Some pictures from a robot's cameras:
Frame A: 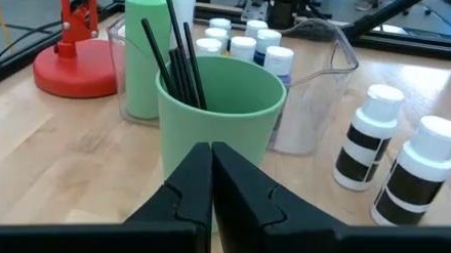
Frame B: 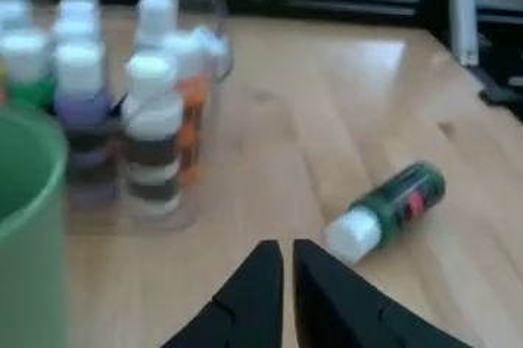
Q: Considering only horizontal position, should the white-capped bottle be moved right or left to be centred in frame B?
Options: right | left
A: right
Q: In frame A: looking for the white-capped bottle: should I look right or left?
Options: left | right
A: right
